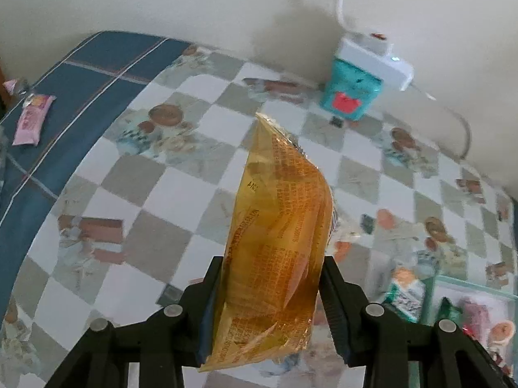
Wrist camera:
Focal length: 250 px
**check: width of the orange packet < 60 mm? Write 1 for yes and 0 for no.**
1

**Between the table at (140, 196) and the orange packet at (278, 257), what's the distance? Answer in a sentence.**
Going straight from the table to the orange packet covers 219 mm.

